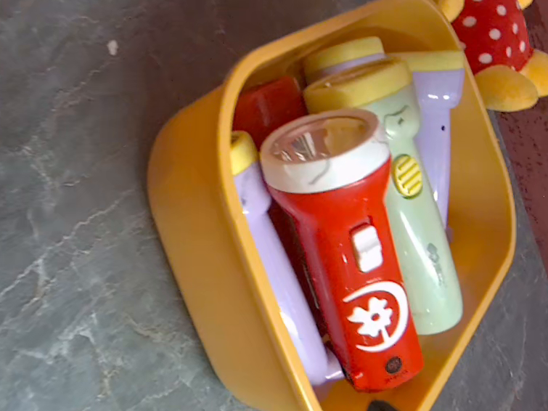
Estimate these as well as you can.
is the camera less than 20 inches away from pixel (142, 142)
Write 1 for yes and 0 for no.
1

From where the camera is, is pixel (187, 160) the more distant one compared to pixel (189, 318)? Write 1 for yes and 0 for no.
0

How long would a straight line from pixel (305, 171) to the box near (187, 204) be? Measure in inches.
1.9

For the log: distance between pixel (189, 318) and pixel (187, 160)? Measure in inches.
3.1

For this image, determine the depth of the box near (187, 204). Measure in inches.
7.9

